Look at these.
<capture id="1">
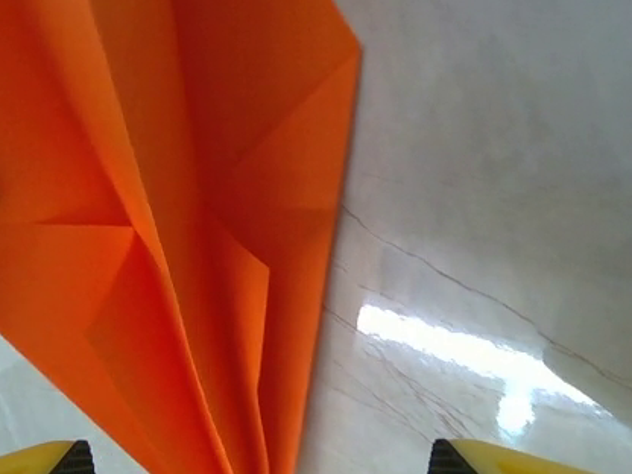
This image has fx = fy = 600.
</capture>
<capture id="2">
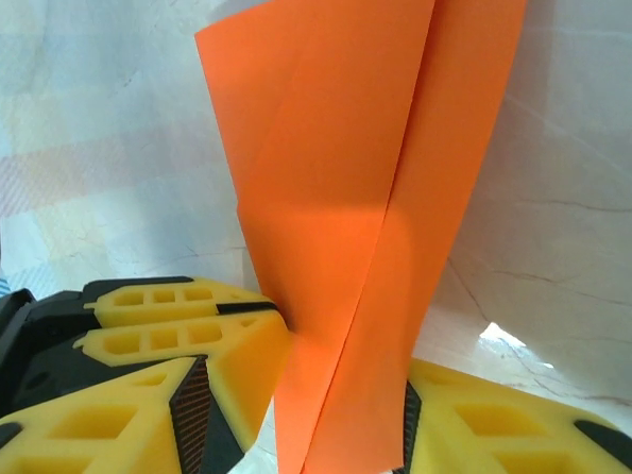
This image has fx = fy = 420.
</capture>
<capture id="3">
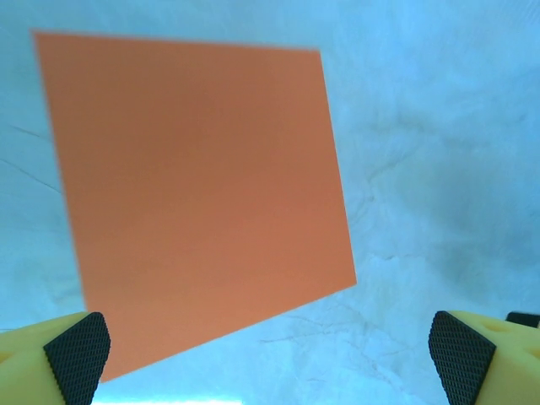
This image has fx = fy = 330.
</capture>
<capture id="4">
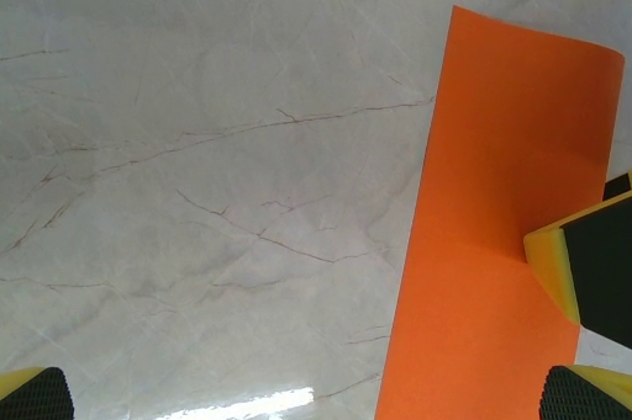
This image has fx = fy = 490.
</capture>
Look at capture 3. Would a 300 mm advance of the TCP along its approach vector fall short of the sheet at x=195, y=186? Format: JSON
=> {"answer": false}
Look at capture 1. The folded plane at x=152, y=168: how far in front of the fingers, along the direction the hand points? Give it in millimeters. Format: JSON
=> {"answer_mm": 44}
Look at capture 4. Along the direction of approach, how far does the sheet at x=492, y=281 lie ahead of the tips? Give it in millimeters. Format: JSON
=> {"answer_mm": 104}
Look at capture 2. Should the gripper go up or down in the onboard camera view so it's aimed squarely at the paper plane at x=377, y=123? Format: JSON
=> {"answer": "up"}
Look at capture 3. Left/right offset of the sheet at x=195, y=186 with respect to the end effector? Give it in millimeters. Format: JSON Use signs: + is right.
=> {"right_mm": -44}
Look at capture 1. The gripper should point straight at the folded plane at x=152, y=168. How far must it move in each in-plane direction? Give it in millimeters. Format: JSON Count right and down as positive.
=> {"right_mm": -21, "down_mm": -34}
